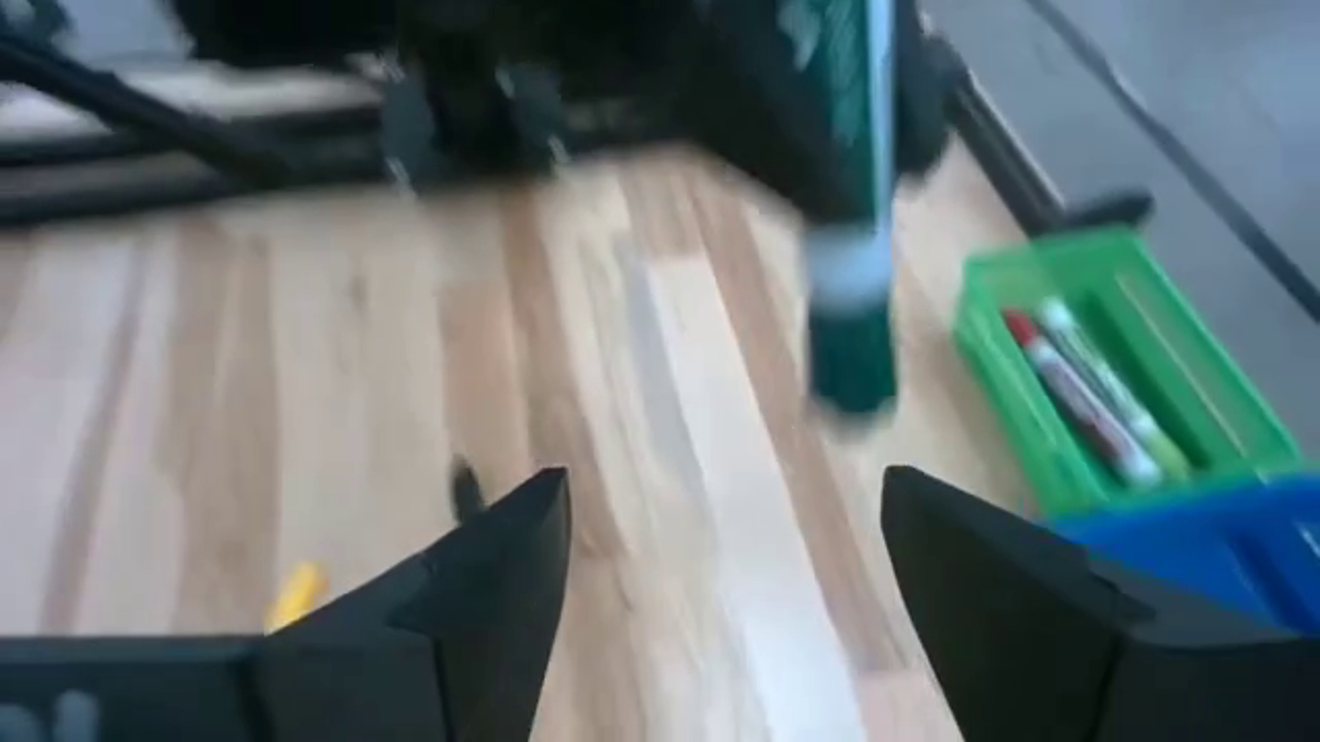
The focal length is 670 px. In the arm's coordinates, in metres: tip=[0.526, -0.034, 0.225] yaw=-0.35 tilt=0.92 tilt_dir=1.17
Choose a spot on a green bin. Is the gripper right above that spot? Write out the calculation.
Green bin: at (1106, 382)
Going straight down, the gripper lands at: (654, 683)
Error right in the image ~ 0.254 m
Error up in the image ~ 0.153 m
Image right, in the arm's axes = (cos(yaw), sin(yaw)) = (cos(-0.35), sin(-0.35)) = (0.939, -0.343)
Image up, in the arm's axes = (-sin(yaw), cos(yaw)) = (0.343, 0.939)
Move = error right * image right + error up * image up = 0.254 * (0.939, -0.343) + 0.153 * (0.343, 0.939) = (0.291, 0.057) m
Goal = tip + move = (0.526, -0.034) + (0.291, 0.057) = (0.817, 0.023) m
Distance to move = sqrt(0.291**2 + 0.057**2) = 0.297 m
Lined up (within 0.02 m)? 0.297 >= 0.02, so no
